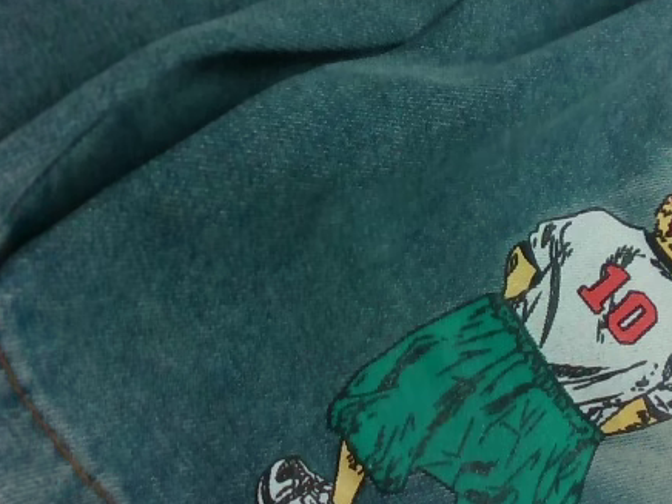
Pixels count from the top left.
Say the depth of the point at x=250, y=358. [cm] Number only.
20.6
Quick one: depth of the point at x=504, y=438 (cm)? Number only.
23.1
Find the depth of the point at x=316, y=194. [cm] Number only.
20.9
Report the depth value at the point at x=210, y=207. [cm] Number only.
19.5
